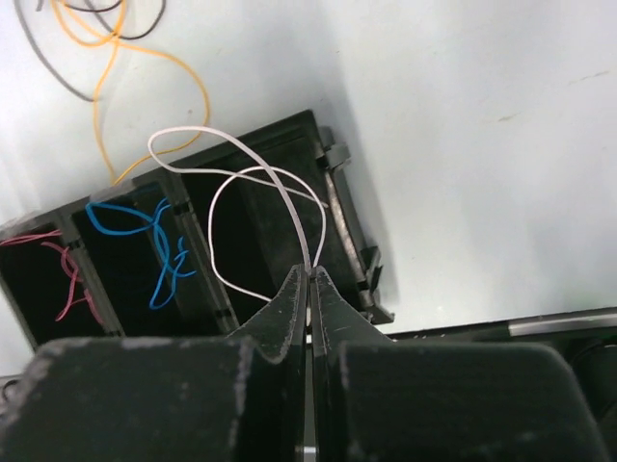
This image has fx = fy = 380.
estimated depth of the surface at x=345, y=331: 84mm
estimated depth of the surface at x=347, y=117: 311mm
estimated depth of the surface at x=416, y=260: 327mm
